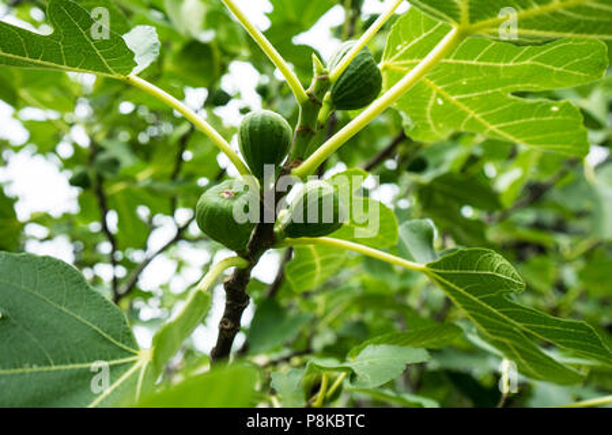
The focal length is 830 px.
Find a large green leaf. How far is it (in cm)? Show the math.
Position in the image: (491, 87)
Edge pixels: (382, 68), (578, 112)
Span in the image = sqrt((578 - 382)^2 + (112 - 68)^2) = 201 px
Physical span ≈ 12.0 cm
Distance = focal length * physical span / span in the image = 830 * 12.0 / 201 = 49.6 cm
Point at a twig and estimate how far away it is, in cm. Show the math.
Position in the image: (241, 284)
Edge pixels: (214, 362), (275, 189)
Span in the image = sqrt((275 - 214)^2 + (362 - 189)^2) = 183 px
Physical span ≈ 9.3 cm
Distance = focal length * physical span / span in the image = 830 * 9.3 / 183 = 42.2 cm
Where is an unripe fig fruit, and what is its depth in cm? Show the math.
Position in the image: (227, 214)
Edge pixels: (225, 181), (231, 249)
Span in the image = sqrt((231 - 225)^2 + (249 - 181)^2) = 68 px
Physical span ≈ 3.3 cm
Distance = focal length * physical span / span in the image = 830 * 3.3 / 68 = 40.3 cm
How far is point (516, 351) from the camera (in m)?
0.49
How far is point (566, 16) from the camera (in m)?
0.38
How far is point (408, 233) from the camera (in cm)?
53.4
